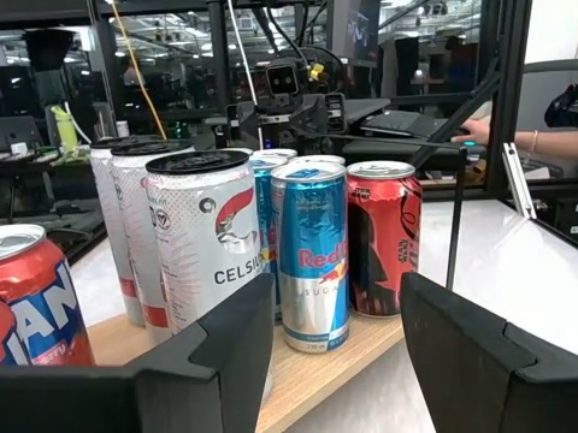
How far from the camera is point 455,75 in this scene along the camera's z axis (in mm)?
3580

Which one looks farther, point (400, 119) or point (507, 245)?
point (400, 119)

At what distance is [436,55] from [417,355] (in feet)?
13.139

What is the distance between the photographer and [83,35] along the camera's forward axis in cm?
305.7

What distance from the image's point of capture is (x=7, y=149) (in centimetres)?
235.2

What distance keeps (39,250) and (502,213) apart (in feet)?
2.261

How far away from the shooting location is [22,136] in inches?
93.12

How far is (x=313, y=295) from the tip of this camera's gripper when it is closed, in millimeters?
169

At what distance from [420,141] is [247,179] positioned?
38.64 inches

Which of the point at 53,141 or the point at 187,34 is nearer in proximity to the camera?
the point at 53,141

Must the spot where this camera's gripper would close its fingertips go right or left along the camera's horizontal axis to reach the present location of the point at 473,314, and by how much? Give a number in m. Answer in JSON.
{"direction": "right", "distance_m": 0.024}

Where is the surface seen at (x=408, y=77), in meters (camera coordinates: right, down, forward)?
(1.130, -1.311, 3.647)

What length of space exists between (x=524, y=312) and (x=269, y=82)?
447 millimetres

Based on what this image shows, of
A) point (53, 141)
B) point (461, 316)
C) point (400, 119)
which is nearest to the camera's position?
point (461, 316)

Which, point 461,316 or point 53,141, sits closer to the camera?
point 461,316

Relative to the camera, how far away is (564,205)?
2.442 feet

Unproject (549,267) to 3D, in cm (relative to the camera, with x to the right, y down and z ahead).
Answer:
(33.2, 6.5, 48.3)

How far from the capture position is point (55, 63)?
304.0cm

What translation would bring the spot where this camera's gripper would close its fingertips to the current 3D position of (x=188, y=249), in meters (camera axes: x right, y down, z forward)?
(-0.065, -0.003, 0.093)

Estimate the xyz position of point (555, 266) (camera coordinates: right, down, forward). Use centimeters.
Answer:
(34.2, 6.4, 48.5)

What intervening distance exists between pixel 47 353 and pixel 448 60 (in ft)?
13.143

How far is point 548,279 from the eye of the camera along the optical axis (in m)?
0.458

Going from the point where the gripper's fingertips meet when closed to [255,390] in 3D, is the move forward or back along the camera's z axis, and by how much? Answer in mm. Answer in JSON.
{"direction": "back", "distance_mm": 28}

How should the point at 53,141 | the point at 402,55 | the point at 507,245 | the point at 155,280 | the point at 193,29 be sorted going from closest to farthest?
the point at 155,280
the point at 507,245
the point at 53,141
the point at 193,29
the point at 402,55

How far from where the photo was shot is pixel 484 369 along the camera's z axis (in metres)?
0.063

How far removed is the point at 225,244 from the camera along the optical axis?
0.205 m

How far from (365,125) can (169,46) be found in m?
2.730
